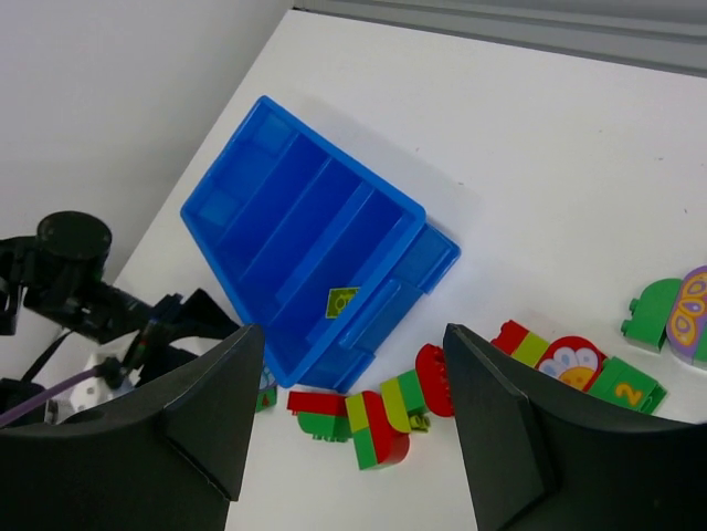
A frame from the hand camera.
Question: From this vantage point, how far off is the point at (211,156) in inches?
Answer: Roughly 30.6 in

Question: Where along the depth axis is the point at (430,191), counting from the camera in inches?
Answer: Roughly 18.3 in

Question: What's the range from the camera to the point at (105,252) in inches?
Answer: Roughly 15.7 in

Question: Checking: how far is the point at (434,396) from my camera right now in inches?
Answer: Roughly 14.0 in

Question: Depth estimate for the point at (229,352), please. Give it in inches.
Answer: Roughly 4.5 in

